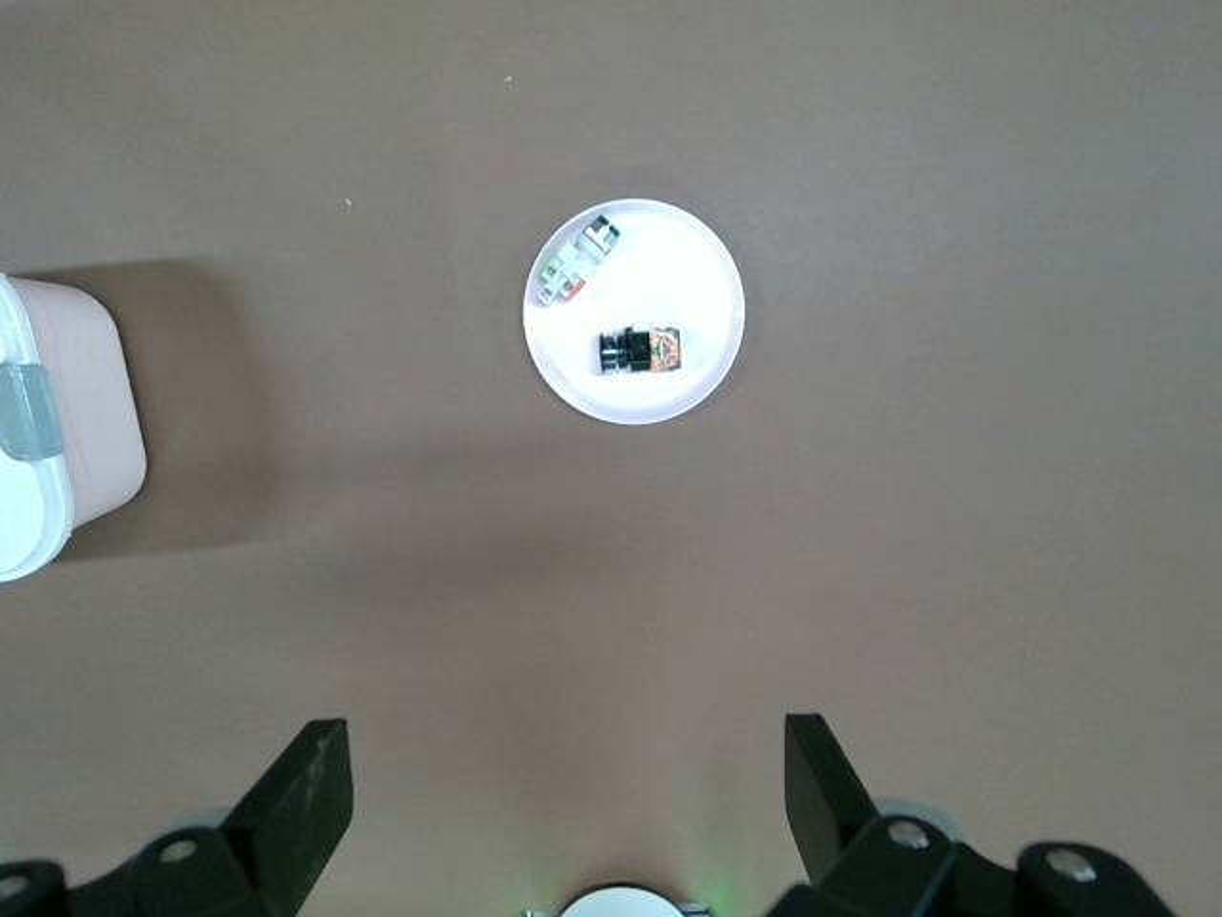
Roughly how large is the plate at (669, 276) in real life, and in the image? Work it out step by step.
Real span ≈ 18.5 cm
Opposite edges: (633, 199), (633, 423)
Span in the image = 423 - 199 = 224 px
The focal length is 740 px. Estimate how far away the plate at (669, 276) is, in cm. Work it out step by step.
Depth = focal length × real span / span in the image = 740 × 18.5 / 224 = 61.1 cm
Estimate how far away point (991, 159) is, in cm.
60.3
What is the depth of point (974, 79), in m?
0.592
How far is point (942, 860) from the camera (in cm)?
9.9
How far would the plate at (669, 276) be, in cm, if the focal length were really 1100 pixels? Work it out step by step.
Depth = focal length × real span / span in the image = 1100 × 18.5 / 224 = 90.8 cm
